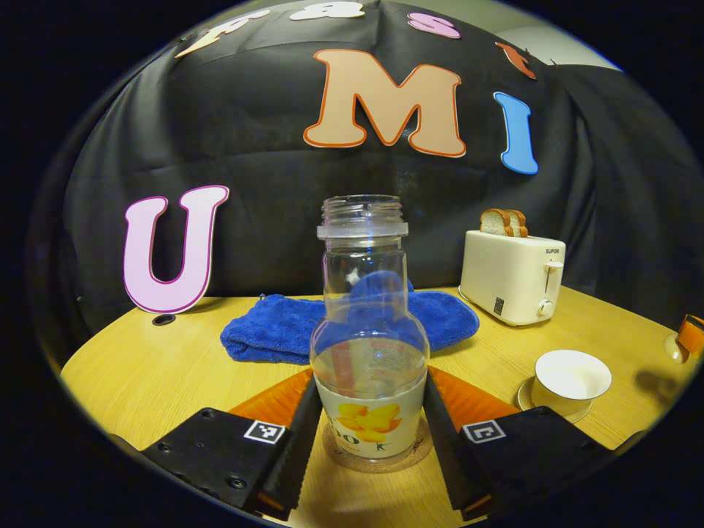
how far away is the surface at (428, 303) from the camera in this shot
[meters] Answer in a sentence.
Along the camera's viewing axis, the surface at (428, 303) is 0.32m out.
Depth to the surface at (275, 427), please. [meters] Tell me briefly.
The surface at (275, 427) appears at a camera distance of 0.06m.
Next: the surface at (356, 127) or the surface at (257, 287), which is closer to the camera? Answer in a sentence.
In this photo, of the surface at (356, 127) and the surface at (257, 287), the one closer to the camera is the surface at (356, 127).
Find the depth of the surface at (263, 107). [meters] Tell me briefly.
From the lens, the surface at (263, 107) is about 0.35m away.
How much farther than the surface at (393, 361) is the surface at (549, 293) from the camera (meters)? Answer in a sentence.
In this image, the surface at (549, 293) is behind the surface at (393, 361) by roughly 0.19m.
